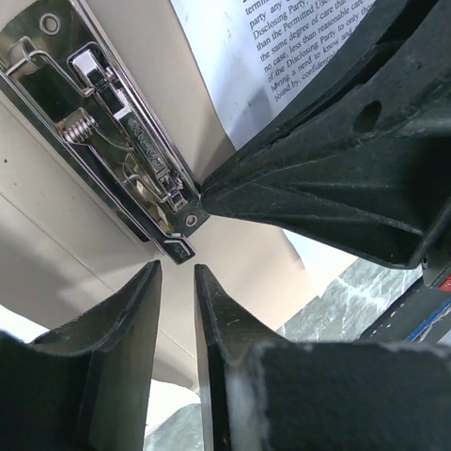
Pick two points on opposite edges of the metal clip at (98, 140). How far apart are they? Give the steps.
Actual span ≈ 3.2 cm
Opposite edges: (72, 164), (143, 101)
Apparent span = √((143 − 72)² + (164 − 101)²) = 95 px
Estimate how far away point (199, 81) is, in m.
0.130
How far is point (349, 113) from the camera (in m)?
0.094
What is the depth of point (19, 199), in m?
0.122
